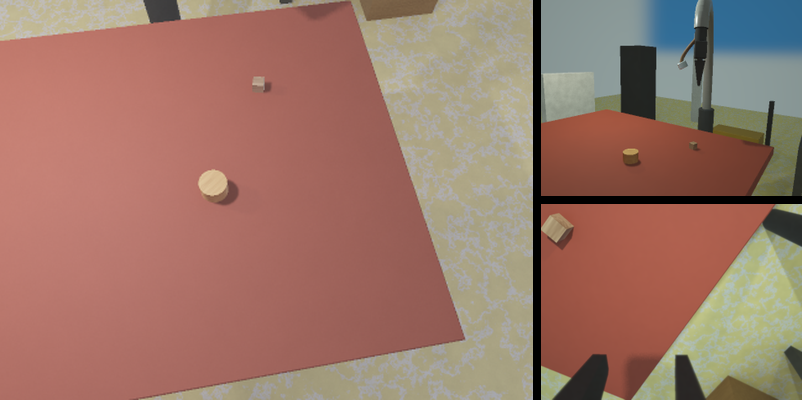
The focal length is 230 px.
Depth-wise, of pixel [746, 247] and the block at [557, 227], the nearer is the block at [557, 227].
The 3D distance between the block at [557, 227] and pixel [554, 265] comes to 5.7 centimeters.
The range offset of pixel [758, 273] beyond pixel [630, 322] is 78.0 centimeters.
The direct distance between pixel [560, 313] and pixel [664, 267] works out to 15.8 centimeters.
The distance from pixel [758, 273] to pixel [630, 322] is 92.9 centimeters.
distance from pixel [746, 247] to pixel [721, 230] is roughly 85.2 centimeters
